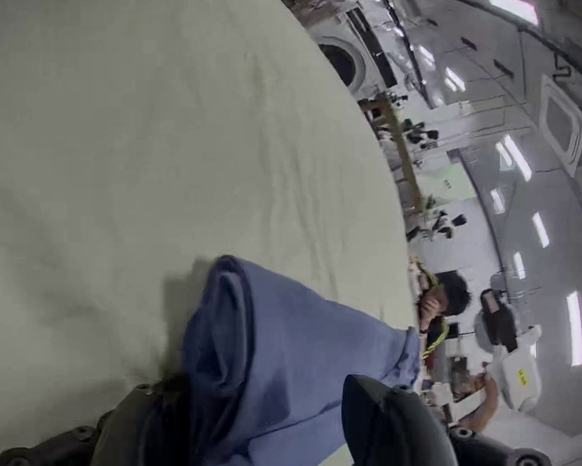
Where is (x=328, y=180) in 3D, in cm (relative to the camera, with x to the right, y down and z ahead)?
(4.9, -6.8, 31.0)

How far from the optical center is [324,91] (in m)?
0.470

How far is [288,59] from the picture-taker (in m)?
0.333

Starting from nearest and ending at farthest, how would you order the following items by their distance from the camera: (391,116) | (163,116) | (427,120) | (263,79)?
(163,116) → (263,79) → (391,116) → (427,120)

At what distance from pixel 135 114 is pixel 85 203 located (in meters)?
0.054

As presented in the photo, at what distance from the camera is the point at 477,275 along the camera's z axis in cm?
378.0

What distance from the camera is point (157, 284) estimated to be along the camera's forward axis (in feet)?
0.294

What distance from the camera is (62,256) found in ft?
0.181

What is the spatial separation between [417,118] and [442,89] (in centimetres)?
187.0

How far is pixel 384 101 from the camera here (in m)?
1.473

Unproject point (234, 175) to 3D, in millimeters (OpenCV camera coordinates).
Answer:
(-35, -37, 149)

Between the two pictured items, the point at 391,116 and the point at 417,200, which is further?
the point at 417,200

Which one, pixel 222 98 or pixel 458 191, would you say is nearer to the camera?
pixel 222 98

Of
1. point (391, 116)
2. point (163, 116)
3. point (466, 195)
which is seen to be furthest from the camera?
point (466, 195)

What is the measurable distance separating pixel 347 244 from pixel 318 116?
206 millimetres

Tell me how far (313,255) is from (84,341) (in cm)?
18.8

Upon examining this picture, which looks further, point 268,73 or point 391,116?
point 391,116

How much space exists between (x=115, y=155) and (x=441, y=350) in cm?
387.3

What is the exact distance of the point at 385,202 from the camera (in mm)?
767

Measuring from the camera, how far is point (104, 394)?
0.187ft

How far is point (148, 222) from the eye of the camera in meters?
0.090

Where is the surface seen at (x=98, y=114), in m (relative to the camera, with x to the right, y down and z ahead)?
(-0.081, -0.056, 0.076)

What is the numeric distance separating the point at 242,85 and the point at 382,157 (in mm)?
1158
